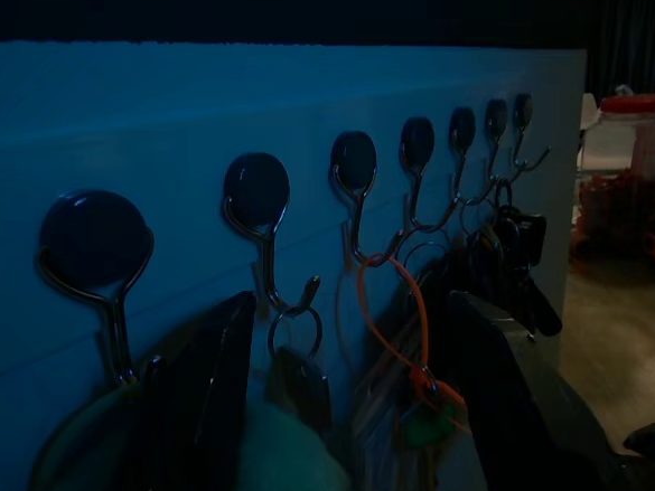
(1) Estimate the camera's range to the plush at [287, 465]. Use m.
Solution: Close to 0.088 m.
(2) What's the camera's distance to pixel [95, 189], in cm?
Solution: Roughly 8.6 cm from the viewpoint.
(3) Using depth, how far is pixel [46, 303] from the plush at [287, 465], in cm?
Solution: roughly 5.6 cm
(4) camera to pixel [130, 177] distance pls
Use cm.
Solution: Somewhere near 9.2 cm.
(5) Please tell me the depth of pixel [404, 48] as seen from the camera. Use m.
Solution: I'd say 0.165 m.
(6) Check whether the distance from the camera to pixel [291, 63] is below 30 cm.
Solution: yes
